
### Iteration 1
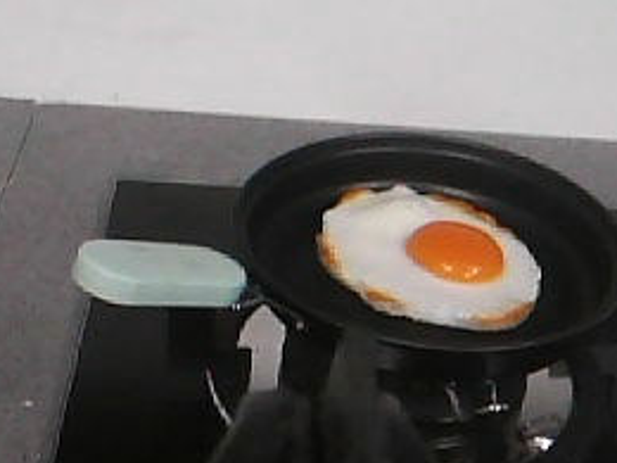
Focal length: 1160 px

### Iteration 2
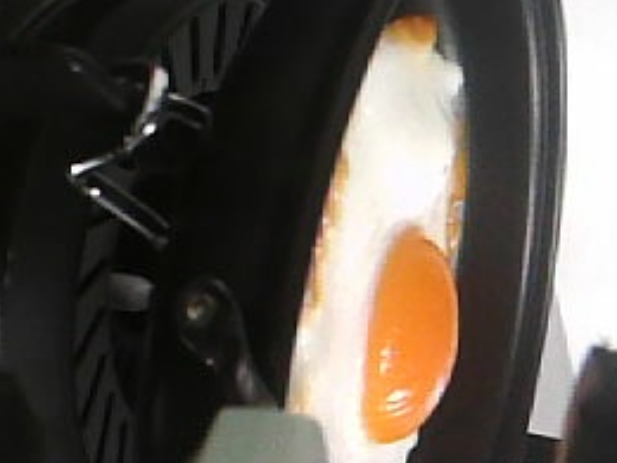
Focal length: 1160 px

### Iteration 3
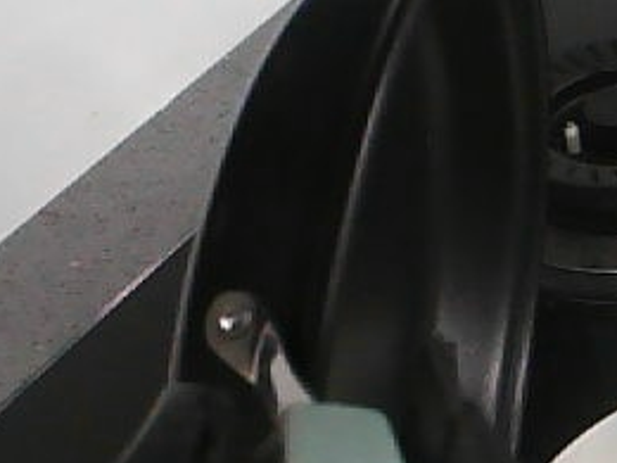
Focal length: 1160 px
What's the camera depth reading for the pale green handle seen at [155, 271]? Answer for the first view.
0.392 m
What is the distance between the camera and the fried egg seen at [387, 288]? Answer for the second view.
0.225 m
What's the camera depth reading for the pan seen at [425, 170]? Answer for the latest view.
0.270 m
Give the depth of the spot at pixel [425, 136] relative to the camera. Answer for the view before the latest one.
0.237 m
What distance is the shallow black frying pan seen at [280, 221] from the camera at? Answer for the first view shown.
0.497 m
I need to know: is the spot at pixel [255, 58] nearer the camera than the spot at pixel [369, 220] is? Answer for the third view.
No
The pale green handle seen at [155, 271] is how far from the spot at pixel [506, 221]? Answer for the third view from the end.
0.189 m
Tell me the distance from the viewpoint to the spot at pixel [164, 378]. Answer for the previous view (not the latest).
0.158 m
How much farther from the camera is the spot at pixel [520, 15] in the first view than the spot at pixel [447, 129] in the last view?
0.446 m
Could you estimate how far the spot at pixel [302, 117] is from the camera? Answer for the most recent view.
0.158 m
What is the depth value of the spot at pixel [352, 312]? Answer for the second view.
0.214 m
